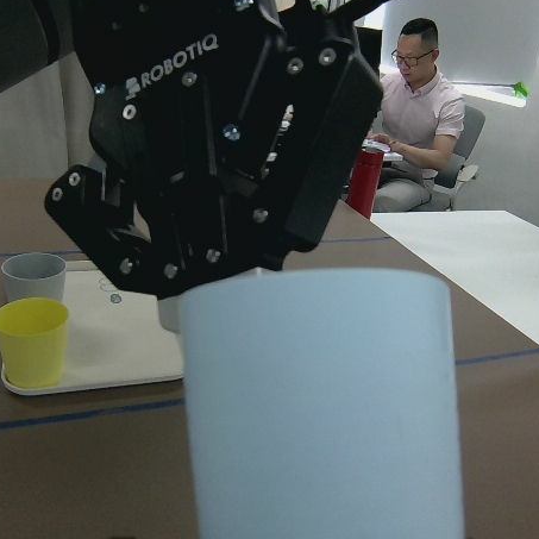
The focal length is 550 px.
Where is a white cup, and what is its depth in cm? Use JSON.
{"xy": [321, 399], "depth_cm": 13.2}
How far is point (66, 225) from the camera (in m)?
0.24
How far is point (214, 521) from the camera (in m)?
0.14
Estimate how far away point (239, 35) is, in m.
0.19
